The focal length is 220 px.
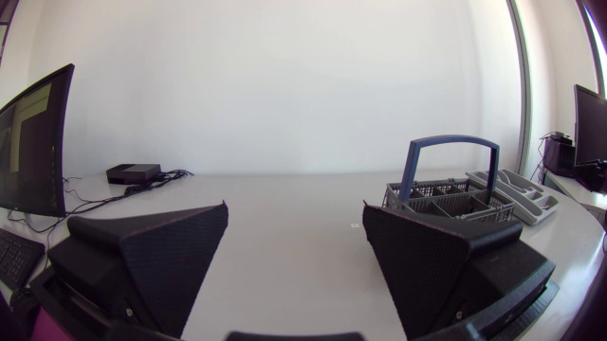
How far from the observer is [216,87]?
74.1 cm

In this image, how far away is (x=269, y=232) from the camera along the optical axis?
42.4cm

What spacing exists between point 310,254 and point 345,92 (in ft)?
1.96

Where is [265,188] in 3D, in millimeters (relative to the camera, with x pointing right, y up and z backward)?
(-92, -108, -666)

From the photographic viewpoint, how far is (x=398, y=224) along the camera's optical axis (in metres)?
0.07

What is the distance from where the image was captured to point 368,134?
0.80 metres

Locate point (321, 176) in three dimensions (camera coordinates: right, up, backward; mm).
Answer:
(97, -81, -781)

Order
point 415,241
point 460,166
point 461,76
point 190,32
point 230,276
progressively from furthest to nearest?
point 460,166, point 461,76, point 190,32, point 230,276, point 415,241

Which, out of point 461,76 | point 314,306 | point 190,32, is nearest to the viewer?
point 314,306

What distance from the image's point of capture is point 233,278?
0.933ft

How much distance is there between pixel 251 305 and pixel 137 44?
104.7cm

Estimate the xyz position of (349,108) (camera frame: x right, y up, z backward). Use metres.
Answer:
(0.204, 0.172, -0.771)

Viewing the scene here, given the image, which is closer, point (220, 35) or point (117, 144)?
point (220, 35)

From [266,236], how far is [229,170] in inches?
18.14

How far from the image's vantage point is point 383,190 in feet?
2.06

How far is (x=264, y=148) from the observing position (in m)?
0.80

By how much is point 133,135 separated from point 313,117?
79.5 cm

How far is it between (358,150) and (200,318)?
74.7cm

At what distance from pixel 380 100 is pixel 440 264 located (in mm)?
812

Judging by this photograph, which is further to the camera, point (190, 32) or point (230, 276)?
point (190, 32)

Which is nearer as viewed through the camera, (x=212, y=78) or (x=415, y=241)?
(x=415, y=241)

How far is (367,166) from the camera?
823mm

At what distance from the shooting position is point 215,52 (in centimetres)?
71.0
